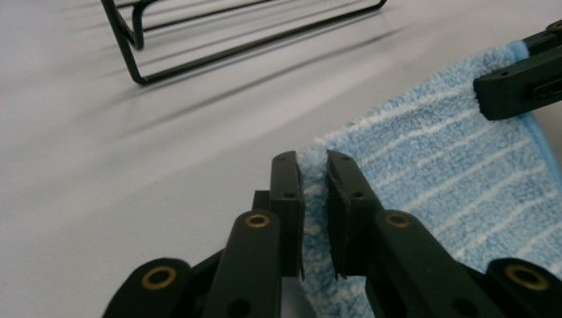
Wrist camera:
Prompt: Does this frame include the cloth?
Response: yes

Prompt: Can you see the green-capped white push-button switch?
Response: no

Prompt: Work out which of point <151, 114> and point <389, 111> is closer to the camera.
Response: point <389, 111>

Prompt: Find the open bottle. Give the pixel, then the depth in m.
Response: no open bottle in view

